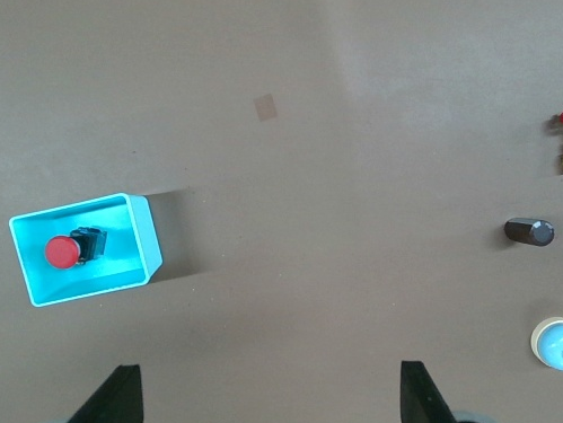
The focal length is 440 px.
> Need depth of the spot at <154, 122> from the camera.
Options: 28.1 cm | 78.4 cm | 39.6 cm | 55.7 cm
55.7 cm
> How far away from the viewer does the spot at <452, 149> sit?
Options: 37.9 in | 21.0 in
21.0 in
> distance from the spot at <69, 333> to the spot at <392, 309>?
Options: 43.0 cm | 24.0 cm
43.0 cm
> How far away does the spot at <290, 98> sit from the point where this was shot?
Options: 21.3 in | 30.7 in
21.3 in
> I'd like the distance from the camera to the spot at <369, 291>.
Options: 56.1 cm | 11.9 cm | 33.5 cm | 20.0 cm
56.1 cm
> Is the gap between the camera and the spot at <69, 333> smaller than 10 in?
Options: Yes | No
No
